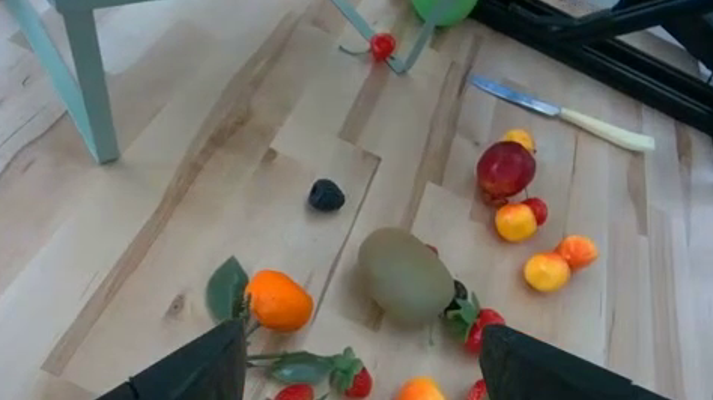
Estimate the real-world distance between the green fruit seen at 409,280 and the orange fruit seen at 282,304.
3.4 inches
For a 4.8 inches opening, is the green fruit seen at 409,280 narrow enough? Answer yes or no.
yes
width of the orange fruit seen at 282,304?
1.6 inches
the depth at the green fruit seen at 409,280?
12.5 inches
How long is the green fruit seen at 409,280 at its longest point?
2.8 inches
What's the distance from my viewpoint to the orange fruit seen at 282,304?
11.3 inches
